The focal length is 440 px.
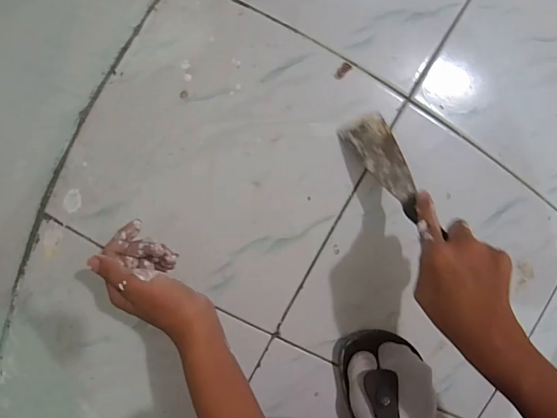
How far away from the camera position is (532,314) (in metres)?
0.48

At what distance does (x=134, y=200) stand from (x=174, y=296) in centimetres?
14.6

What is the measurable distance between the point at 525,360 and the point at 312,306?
23.5 centimetres

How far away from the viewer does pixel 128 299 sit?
34.3 cm

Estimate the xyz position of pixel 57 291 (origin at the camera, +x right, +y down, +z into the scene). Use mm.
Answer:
(-256, 82, 448)

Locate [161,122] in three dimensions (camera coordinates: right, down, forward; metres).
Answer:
(-0.124, -0.093, 0.444)

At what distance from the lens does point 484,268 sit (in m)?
0.32

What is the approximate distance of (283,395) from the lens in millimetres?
469

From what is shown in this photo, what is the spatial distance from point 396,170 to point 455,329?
0.17 meters

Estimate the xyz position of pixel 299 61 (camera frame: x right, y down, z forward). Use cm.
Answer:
(1.7, -15.7, 44.8)

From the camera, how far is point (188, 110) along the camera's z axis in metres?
0.45

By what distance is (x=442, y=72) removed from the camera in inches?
17.93

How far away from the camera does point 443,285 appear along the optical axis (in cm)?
32.7

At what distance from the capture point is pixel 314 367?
46.8cm

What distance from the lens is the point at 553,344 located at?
485 mm
